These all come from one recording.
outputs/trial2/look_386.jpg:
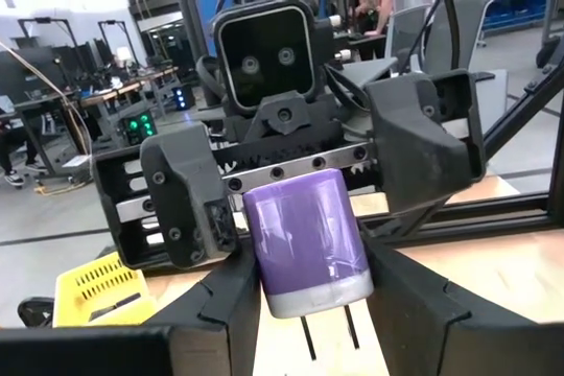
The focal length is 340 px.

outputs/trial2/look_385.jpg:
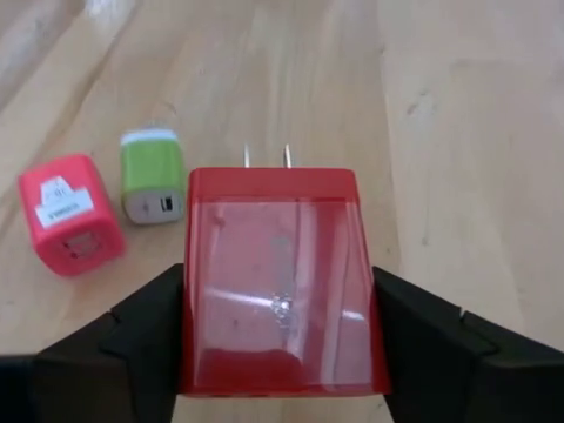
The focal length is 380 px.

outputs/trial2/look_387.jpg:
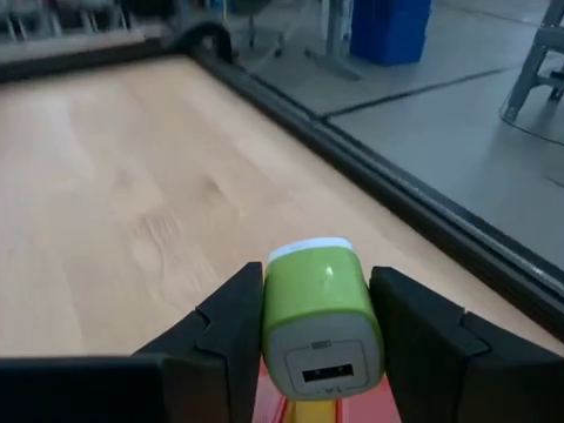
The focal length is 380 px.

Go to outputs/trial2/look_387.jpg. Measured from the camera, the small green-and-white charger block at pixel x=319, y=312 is 0.083 meters away.
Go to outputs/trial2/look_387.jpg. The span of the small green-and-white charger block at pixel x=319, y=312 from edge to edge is 0.026 meters.
